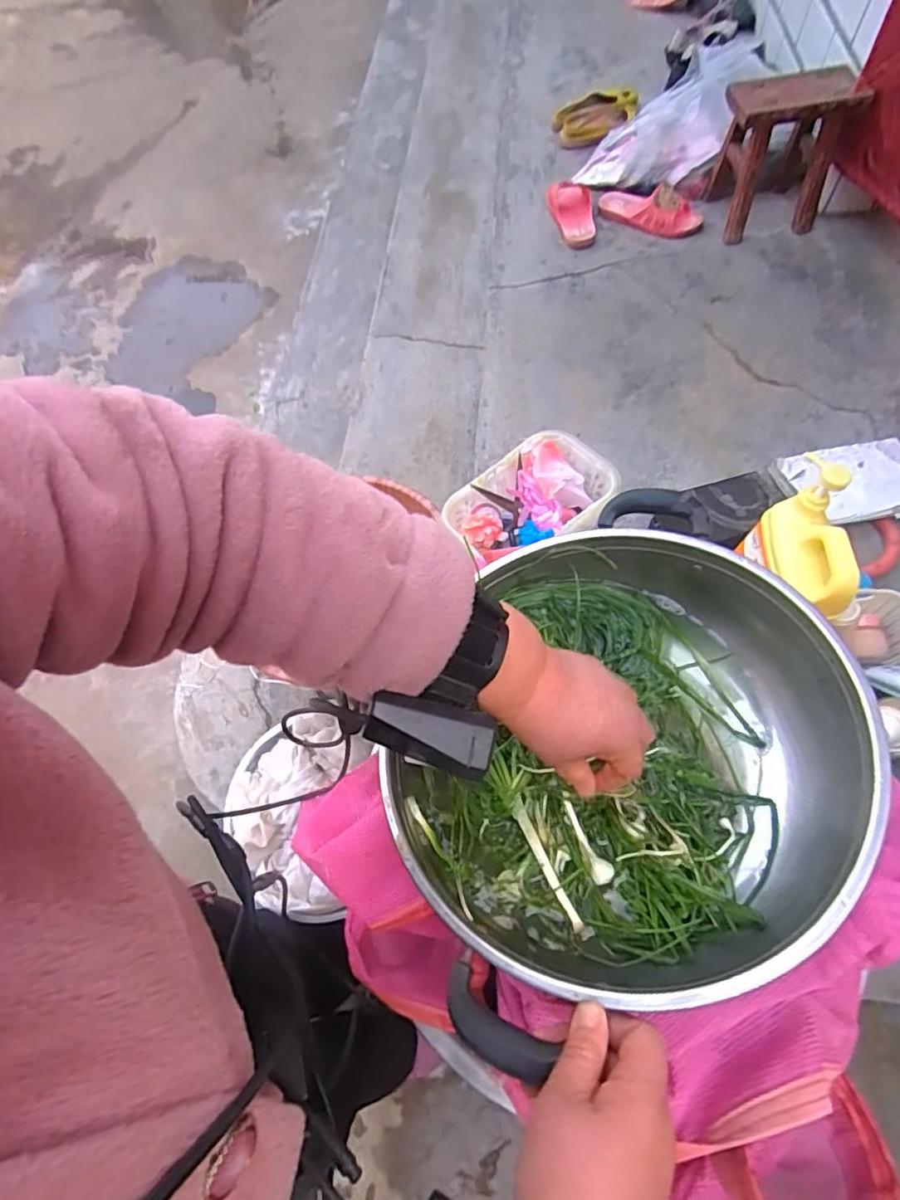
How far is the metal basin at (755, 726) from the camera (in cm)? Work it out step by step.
Edge pixels: (378, 772), (891, 772)
Physical size across the view ~ 37.8 cm
Size in the image = 891 - 378 = 513 px
Focal length ~ 560 px
Depth = focal length * physical size / size in the image = 560 * 37.8 / 513 = 41.3 cm
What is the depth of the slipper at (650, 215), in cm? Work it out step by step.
Edge pixels: (599, 197), (703, 221)
Physical size across the view ~ 23.2 cm
Size in the image = sqrt((703 - 599)**2 + (221 - 197)**2) = 107 px
Depth = focal length * physical size / size in the image = 560 * 23.2 / 107 = 121.4 cm
